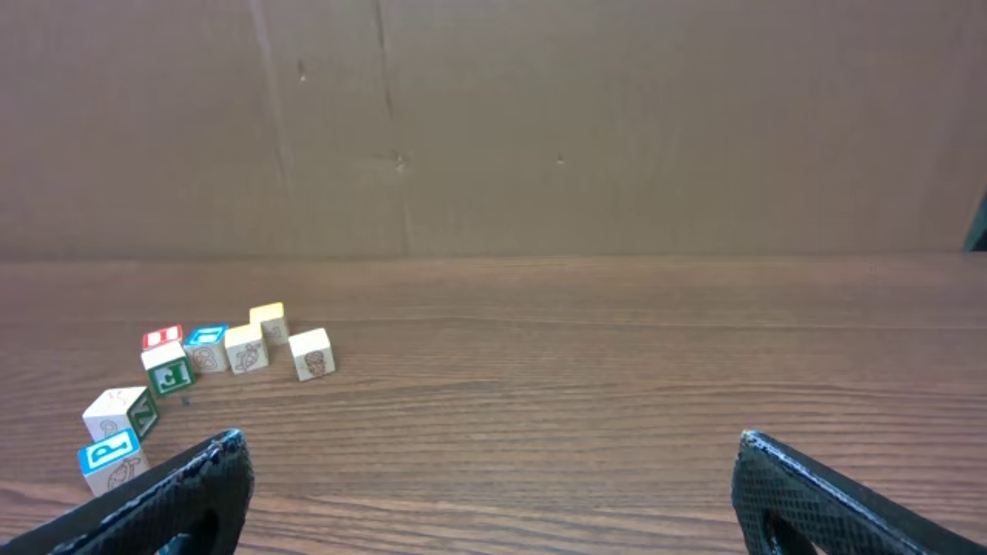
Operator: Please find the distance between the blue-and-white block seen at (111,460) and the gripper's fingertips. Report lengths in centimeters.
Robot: About 33.1 cm.
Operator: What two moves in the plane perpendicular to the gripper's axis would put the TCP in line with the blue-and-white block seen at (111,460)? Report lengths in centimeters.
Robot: 23.8 cm to the left and 16.4 cm down.
